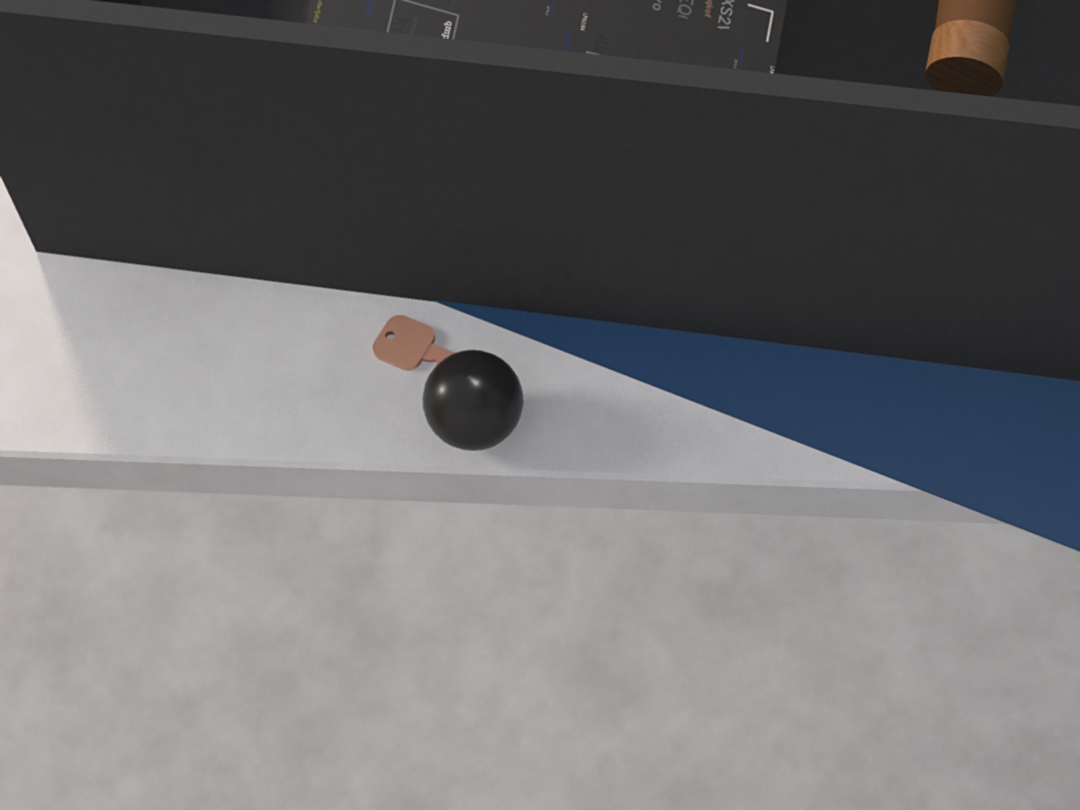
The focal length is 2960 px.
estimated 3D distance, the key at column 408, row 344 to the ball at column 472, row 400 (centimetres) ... 7
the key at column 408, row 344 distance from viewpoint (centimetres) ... 120
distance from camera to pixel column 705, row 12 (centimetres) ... 118
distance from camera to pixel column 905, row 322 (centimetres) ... 115
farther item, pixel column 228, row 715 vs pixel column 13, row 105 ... pixel column 228, row 715
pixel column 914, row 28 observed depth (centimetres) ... 125
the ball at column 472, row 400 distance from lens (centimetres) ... 114
